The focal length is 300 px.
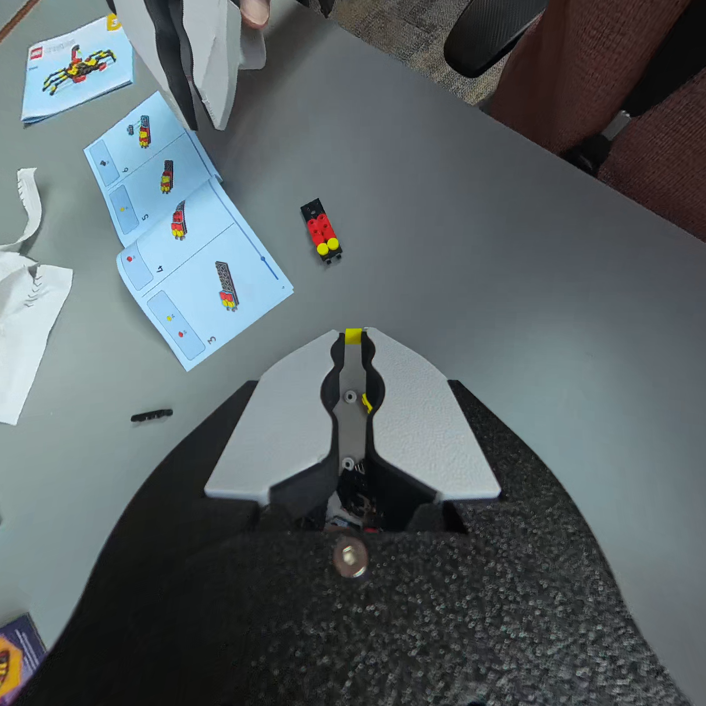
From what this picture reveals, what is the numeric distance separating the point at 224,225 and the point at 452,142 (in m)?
0.18

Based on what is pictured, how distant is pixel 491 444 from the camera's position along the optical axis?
0.07 m

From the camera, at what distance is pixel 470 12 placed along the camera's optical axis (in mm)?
363

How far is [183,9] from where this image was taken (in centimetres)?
15.1

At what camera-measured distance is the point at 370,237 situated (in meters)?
0.21

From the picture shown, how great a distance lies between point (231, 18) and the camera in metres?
0.15

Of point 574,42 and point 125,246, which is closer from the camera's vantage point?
point 574,42

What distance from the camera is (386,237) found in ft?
0.69

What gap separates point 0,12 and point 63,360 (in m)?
0.48

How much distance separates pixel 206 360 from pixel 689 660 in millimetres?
316

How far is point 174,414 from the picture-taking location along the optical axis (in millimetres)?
221

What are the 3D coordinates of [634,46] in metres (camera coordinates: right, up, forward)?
(0.151, 0.164, 0.158)

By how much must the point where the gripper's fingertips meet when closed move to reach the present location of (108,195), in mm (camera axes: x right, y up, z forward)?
(-225, 136, 130)

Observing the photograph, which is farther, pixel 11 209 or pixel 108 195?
pixel 11 209

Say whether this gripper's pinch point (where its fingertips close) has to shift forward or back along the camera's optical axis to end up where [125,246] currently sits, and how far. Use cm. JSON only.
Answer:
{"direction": "forward", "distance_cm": 11.2}

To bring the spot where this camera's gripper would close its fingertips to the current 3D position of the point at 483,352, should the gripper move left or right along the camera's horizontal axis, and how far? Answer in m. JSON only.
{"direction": "right", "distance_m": 0.082}

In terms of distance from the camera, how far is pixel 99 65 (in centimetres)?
30.8

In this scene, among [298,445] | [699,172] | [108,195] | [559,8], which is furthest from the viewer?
[108,195]

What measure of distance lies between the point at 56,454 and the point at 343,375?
24.3 cm

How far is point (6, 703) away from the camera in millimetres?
181

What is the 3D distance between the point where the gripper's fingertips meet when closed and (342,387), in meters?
0.07

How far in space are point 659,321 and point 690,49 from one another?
13.3 centimetres

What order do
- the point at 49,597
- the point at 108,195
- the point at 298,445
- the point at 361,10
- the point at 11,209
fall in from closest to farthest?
the point at 298,445 → the point at 49,597 → the point at 108,195 → the point at 11,209 → the point at 361,10

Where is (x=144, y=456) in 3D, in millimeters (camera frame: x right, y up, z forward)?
(-155, -77, 220)

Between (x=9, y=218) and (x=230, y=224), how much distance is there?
269 mm

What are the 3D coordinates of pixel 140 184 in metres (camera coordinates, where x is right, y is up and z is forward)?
(-0.191, 0.152, 0.267)

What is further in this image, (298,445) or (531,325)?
(531,325)
